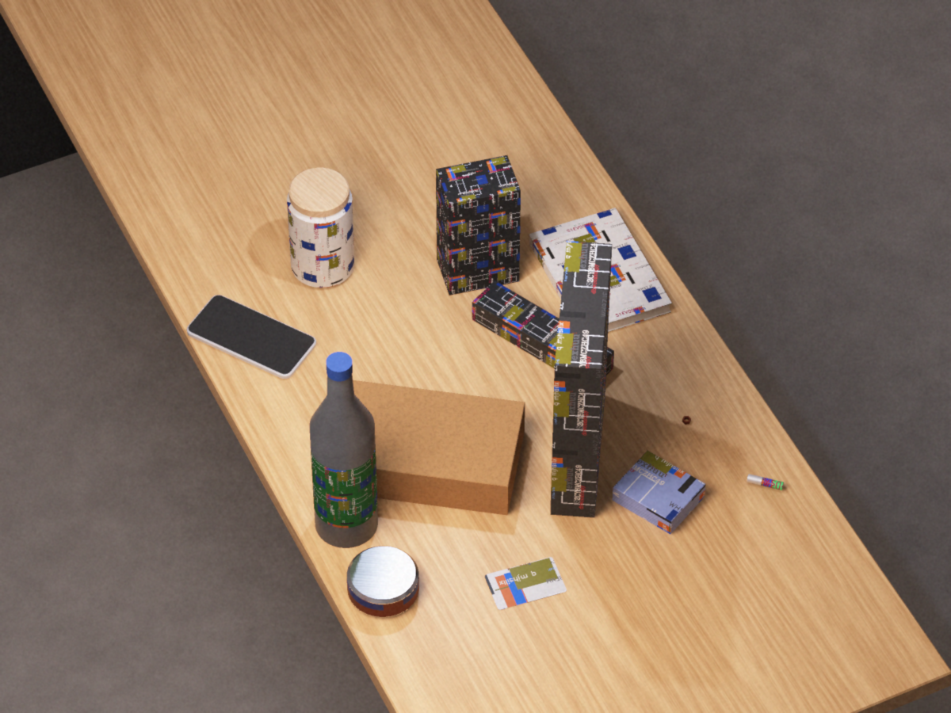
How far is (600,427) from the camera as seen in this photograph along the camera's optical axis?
4.068m

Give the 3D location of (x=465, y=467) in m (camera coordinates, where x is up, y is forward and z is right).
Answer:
(-0.133, 4.091, -0.012)

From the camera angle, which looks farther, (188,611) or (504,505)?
(188,611)

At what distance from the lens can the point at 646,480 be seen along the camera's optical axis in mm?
4118

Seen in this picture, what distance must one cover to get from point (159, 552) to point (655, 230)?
0.980 meters

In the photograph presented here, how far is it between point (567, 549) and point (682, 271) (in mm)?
1335

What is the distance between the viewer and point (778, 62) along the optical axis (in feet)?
18.528

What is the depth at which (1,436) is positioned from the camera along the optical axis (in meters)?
5.136

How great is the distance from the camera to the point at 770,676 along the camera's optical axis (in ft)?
13.011

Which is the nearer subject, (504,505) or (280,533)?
(504,505)

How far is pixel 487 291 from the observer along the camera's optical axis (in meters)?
4.300

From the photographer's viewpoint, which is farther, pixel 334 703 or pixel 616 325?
pixel 334 703

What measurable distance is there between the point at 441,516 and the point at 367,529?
0.099 meters

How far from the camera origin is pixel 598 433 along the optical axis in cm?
399.7

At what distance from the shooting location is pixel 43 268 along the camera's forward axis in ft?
17.560

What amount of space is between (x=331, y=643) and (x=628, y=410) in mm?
849

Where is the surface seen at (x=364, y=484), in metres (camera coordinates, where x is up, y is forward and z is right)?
(-0.150, 4.005, -0.130)
